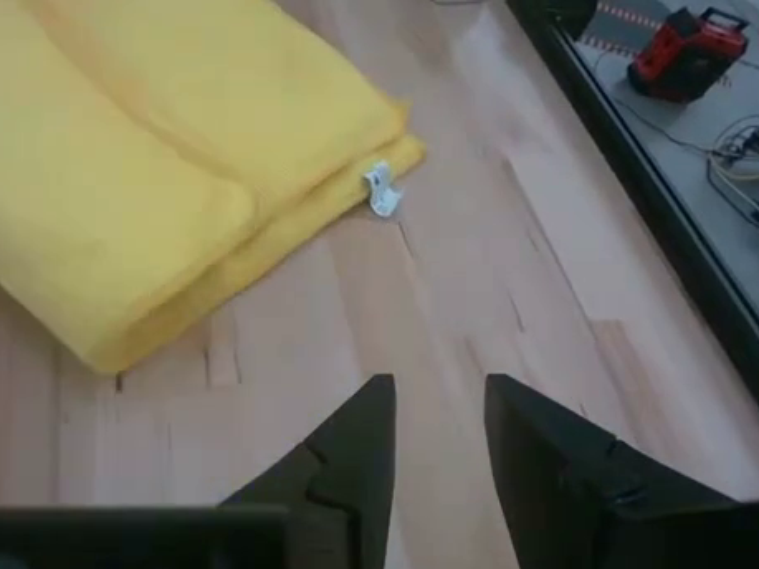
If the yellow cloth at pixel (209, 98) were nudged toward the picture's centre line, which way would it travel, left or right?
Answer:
Right
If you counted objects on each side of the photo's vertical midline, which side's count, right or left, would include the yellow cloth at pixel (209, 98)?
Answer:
Left
